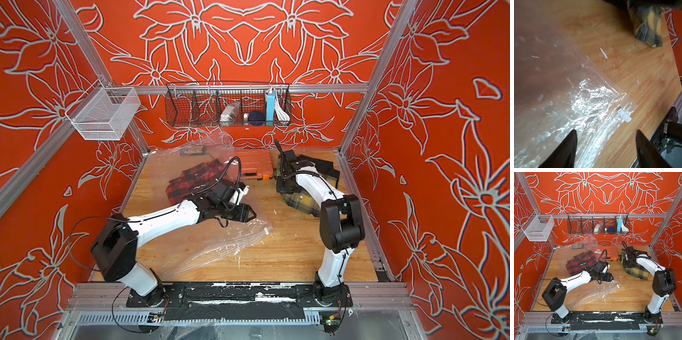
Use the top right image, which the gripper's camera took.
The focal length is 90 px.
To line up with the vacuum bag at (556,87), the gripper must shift left.
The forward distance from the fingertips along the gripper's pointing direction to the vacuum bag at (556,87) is 0.084 metres.
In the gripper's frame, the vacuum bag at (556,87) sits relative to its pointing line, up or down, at 0.004 metres up.
